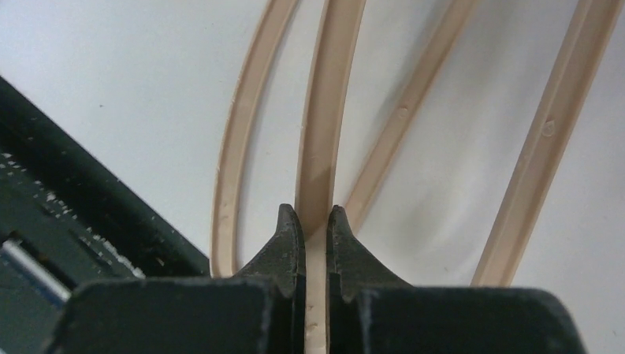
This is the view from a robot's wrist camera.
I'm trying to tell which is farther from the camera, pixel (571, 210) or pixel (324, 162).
Pixel (571, 210).

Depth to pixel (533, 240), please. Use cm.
~20.8 cm.

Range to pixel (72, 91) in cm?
~23.7 cm.

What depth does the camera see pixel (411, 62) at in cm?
~20.4 cm.

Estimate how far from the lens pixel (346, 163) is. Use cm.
~21.7 cm.

